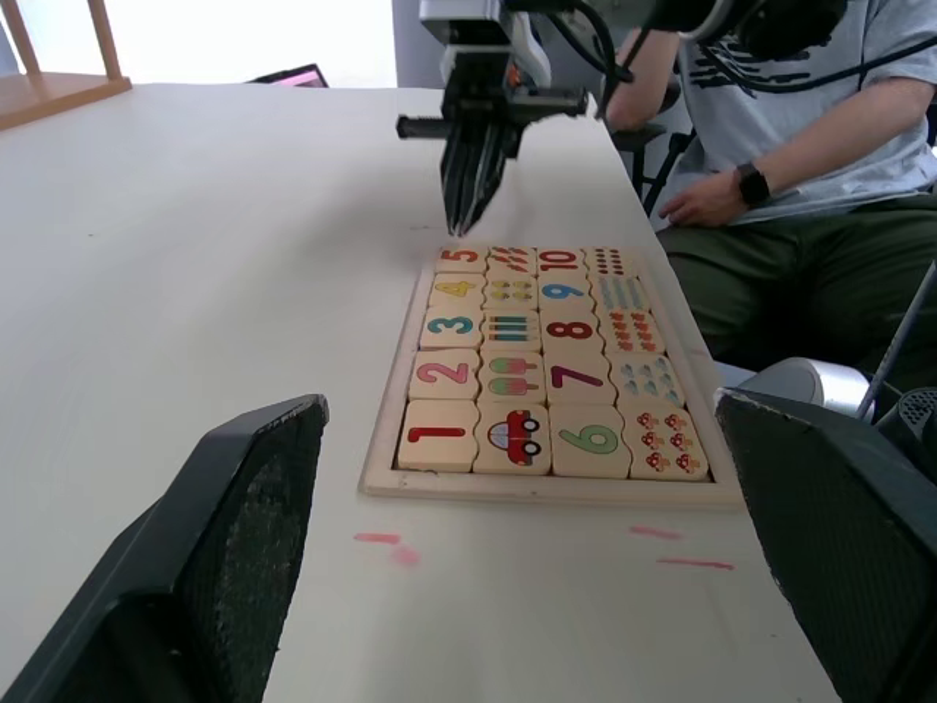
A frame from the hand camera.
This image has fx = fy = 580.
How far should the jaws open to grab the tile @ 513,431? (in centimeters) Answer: The tile @ 513,431: about 2.7 cm.
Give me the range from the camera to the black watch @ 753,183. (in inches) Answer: The black watch @ 753,183 sits about 35.1 in away.
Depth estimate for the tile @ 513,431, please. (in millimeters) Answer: That's 221 mm.
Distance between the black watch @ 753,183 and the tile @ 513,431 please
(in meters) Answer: I get 0.844 m.
